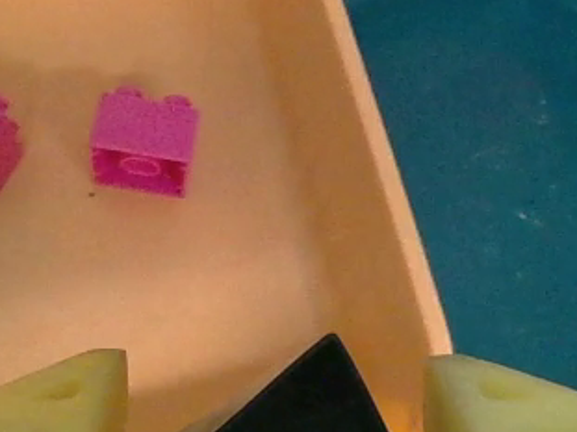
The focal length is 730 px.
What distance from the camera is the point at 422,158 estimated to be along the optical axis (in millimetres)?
275

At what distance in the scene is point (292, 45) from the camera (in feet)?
0.79

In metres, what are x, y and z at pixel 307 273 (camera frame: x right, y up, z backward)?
(0.006, -0.019, -0.244)

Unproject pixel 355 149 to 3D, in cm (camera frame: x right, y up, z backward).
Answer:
(1.9, 1.9, -20.6)

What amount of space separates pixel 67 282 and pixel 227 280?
51 mm

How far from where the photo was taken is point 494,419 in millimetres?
75

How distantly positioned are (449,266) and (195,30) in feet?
0.42

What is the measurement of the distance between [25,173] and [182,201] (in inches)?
2.13

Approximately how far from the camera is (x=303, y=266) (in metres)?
0.24

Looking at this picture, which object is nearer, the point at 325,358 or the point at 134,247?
the point at 325,358

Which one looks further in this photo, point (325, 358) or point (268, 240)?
point (268, 240)

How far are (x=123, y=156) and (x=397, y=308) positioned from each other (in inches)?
3.82

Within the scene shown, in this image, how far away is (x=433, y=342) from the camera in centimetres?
18.0

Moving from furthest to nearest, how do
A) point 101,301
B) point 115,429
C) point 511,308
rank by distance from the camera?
point 511,308
point 101,301
point 115,429

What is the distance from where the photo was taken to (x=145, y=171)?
9.24 inches

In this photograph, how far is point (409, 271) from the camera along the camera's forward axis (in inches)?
7.30

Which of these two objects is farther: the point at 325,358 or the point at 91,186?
the point at 91,186

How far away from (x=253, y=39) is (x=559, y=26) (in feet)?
0.45

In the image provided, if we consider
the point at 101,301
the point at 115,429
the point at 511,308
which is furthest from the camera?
the point at 511,308

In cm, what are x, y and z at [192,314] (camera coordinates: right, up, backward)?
(-3.1, -3.1, -23.7)

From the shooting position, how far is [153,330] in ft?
0.77

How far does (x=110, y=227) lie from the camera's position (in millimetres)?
242

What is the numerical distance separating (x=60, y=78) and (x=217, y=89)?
0.188 ft
